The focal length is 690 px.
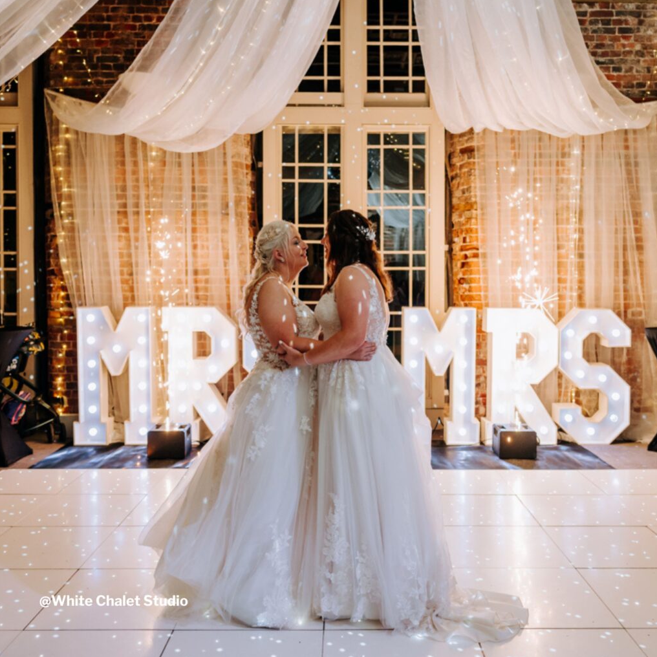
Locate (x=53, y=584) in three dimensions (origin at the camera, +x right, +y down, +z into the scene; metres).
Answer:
(-1.12, 1.05, 2.84)

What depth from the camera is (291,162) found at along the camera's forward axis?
585 cm

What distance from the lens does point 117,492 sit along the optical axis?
13.5 ft

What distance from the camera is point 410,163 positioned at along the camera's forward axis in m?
5.85

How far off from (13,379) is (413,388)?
156 inches

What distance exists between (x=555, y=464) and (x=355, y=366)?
264 cm

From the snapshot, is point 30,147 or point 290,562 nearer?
point 290,562

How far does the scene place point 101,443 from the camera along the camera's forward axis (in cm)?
526

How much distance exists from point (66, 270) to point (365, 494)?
3.86 metres

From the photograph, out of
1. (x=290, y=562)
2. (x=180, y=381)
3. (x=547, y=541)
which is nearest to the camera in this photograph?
(x=290, y=562)

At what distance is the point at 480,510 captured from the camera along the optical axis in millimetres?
3770

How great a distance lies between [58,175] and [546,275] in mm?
3963

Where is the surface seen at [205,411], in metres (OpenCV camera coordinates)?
(-0.92, 0.62, 5.18)

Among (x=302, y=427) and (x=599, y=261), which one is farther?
(x=599, y=261)

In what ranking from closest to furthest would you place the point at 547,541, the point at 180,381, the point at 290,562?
1. the point at 290,562
2. the point at 547,541
3. the point at 180,381

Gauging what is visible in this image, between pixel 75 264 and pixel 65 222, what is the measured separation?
0.35 metres

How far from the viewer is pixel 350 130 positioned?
574cm

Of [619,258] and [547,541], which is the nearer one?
[547,541]

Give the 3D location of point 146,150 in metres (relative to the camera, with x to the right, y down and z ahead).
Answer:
(-1.44, -1.41, 5.47)

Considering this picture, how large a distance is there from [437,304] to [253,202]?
69.0 inches

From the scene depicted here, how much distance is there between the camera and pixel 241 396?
2.78m

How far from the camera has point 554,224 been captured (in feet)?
18.1

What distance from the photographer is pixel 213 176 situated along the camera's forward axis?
5.52 metres
